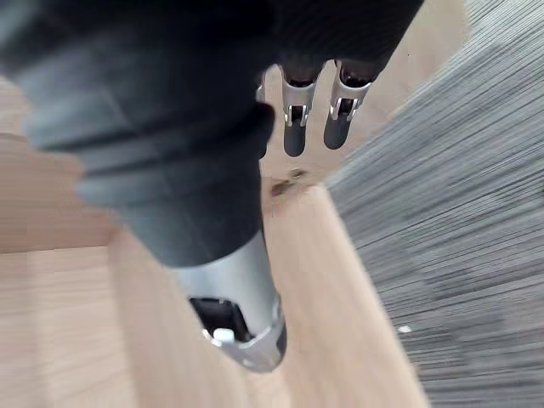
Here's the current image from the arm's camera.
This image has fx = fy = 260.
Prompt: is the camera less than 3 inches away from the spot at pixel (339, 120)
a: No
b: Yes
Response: a

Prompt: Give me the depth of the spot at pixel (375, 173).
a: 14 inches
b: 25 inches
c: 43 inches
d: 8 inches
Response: b

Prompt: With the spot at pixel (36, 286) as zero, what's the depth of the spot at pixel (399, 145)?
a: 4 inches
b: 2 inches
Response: a

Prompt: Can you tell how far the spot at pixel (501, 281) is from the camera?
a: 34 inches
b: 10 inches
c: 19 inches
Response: c

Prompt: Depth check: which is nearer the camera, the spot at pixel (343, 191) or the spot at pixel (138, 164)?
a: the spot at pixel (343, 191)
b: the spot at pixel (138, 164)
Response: b

